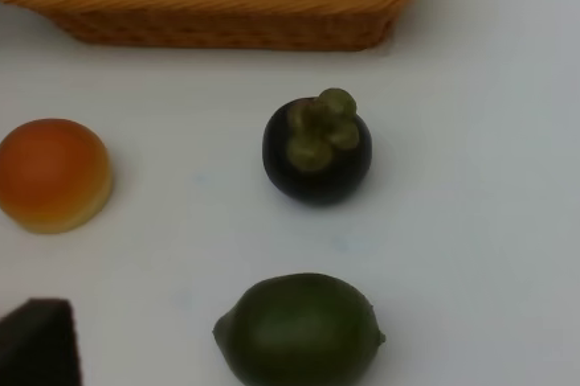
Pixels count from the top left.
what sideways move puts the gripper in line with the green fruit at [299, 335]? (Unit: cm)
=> Probably 2.3 cm to the left.
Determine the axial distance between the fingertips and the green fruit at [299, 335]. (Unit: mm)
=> Roughly 199 mm ahead of the tips.
